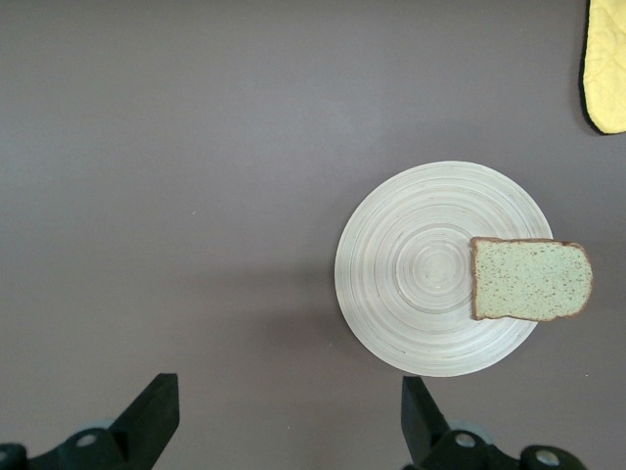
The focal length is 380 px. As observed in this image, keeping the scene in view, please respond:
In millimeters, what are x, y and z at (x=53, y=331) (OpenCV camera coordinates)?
(-401, 141, 573)

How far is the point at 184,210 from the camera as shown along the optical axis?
1.788ft

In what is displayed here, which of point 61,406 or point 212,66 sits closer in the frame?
point 212,66

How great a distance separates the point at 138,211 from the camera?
0.547 m

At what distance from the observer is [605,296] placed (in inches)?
21.48

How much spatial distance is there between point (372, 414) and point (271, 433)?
0.522 feet

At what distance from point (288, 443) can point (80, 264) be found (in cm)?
41.6

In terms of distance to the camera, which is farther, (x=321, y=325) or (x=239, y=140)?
(x=321, y=325)

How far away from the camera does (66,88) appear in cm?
52.6

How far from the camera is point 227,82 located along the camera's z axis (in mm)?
521

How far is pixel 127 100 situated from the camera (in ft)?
1.727

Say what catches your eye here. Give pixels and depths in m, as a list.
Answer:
- bread (531, 278): 0.496 m
- plate (416, 279): 0.545 m

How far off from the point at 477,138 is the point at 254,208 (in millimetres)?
328

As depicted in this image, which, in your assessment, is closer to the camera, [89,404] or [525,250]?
[525,250]

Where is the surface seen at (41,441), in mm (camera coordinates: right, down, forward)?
(-434, 319, 595)

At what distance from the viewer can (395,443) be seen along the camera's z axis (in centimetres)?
58.6

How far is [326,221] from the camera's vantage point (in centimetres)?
54.6

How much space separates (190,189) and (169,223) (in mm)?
59
